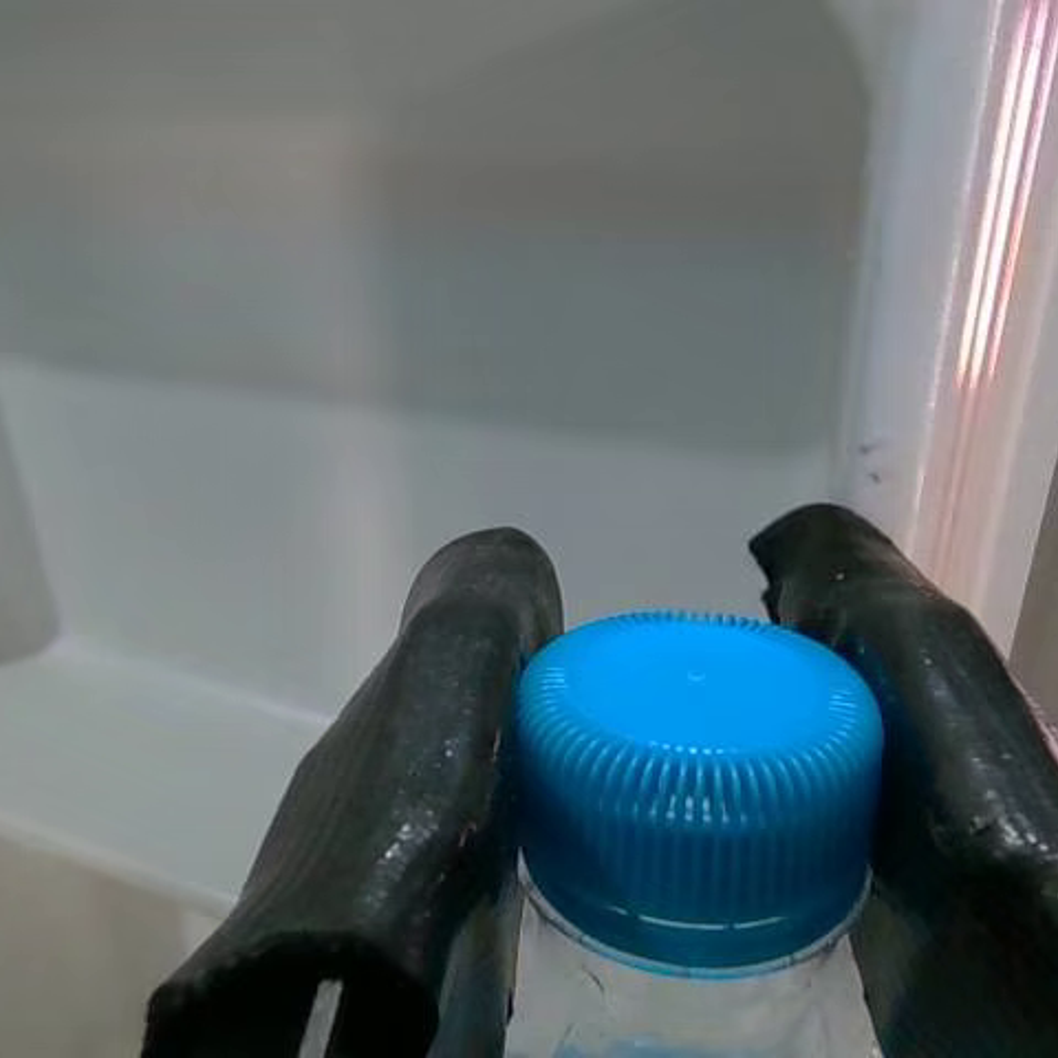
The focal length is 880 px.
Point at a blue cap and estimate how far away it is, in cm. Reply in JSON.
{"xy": [699, 750], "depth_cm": 6.3}
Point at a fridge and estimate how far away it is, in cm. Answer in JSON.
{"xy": [298, 384], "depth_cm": 23.4}
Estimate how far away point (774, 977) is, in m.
0.066
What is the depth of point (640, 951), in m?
0.065
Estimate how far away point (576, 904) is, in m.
0.066
